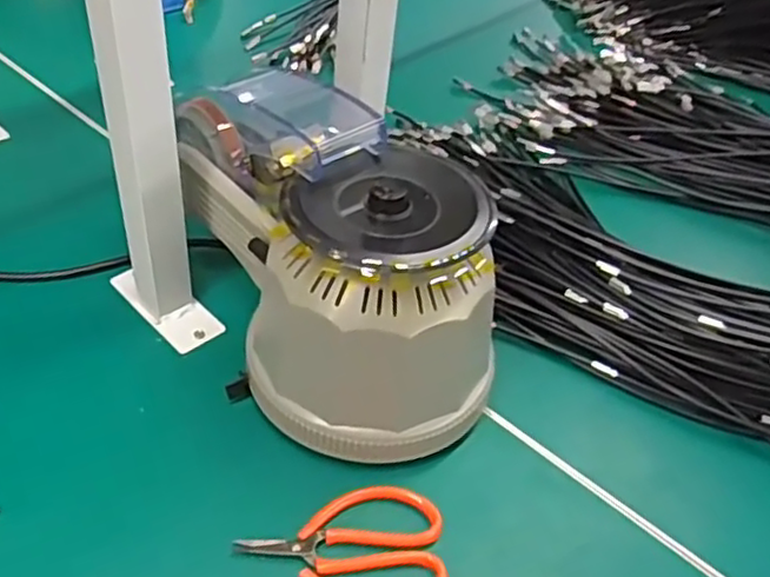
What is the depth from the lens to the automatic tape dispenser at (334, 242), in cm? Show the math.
Edge pixels: (334, 88), (334, 459)
Real size across the line of sight ≈ 24.3 cm
Size in the image = 459 - 88 = 371 px
Focal length ≈ 730 px
Depth = focal length * real size / size in the image = 730 * 24.3 / 371 = 47.8 cm
